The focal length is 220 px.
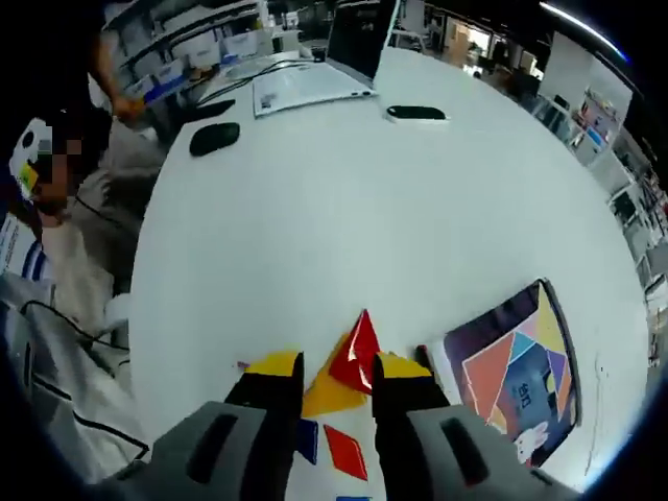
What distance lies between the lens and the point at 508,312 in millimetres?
143

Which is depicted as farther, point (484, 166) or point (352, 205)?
point (484, 166)

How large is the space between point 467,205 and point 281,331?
23.4 centimetres

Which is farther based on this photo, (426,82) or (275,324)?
(426,82)

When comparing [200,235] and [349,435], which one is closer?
[349,435]

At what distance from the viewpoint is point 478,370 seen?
0.123m

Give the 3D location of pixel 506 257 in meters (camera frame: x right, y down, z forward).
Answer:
(0.181, 0.006, 0.187)

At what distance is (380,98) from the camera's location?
0.359 meters

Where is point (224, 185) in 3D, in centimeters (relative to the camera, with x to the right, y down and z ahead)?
(-14.4, -8.5, 24.7)

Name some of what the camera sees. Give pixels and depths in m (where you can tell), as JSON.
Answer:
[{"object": "sheet", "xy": [514, 378]}, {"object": "red triangle", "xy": [357, 353], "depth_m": 0.151}, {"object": "table", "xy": [346, 198], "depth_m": 0.226}]

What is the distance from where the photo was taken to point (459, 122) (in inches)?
12.70

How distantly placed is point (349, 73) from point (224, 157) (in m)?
0.371

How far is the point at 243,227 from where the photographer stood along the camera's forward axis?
0.213 metres

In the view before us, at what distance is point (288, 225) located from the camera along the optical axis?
21.1 cm

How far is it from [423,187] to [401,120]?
157mm

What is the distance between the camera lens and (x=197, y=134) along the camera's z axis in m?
0.274

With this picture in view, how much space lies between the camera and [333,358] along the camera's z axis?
0.495 ft

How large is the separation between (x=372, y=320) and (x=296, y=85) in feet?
1.650
